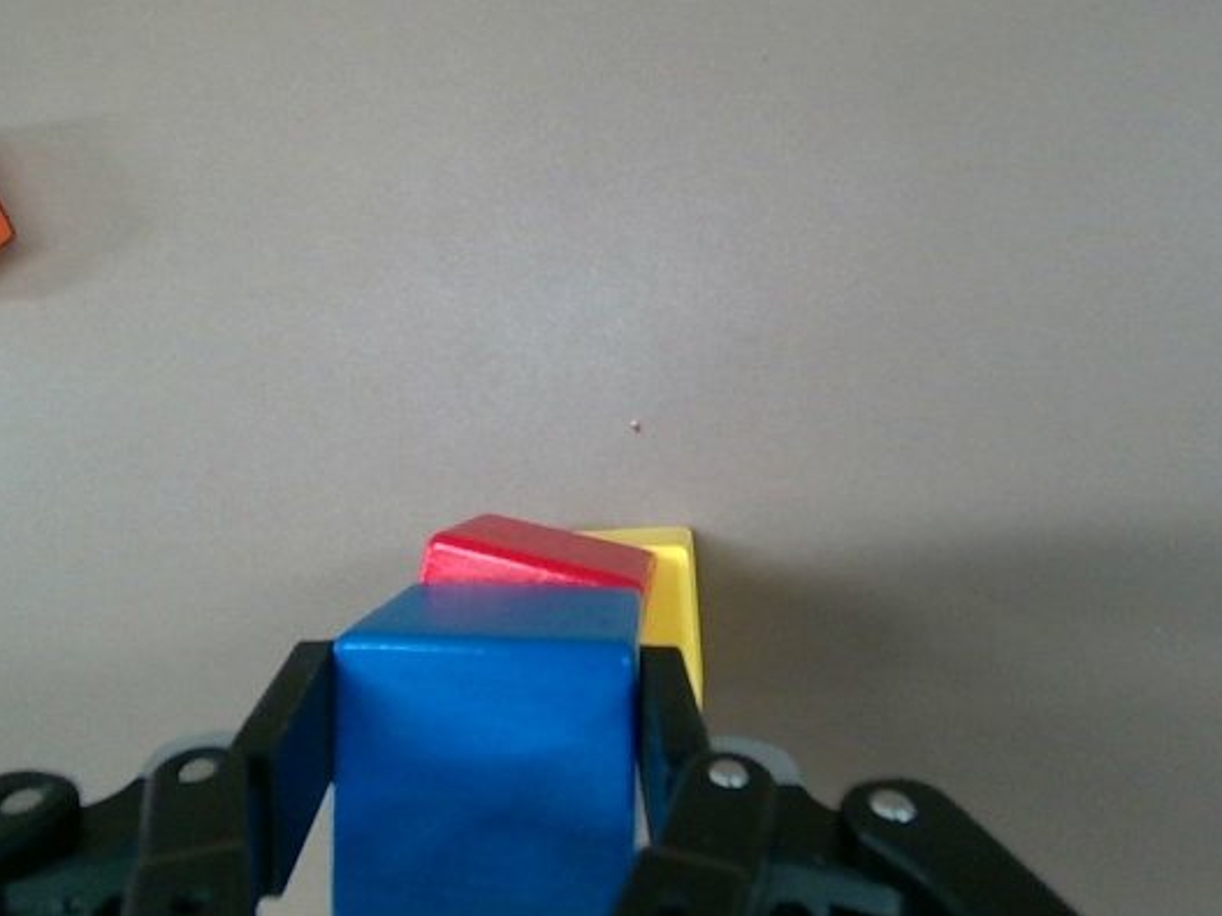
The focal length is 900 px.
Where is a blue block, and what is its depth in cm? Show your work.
Position in the image: (483, 694)
Edge pixels: (336, 751), (633, 754)
Apparent span = √((633 - 336)² + (754 - 751)²) = 297 px
Actual span ≈ 4.8 cm
Distance from the camera = focal length · actual span / apparent span = 900 · 4.8 / 297 = 14.5 cm
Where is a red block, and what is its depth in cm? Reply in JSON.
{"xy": [492, 548], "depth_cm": 20.3}
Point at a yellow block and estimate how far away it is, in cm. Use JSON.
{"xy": [673, 620], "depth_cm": 23.9}
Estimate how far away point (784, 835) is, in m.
0.109
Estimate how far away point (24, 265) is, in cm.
34.0
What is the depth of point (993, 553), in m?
0.271
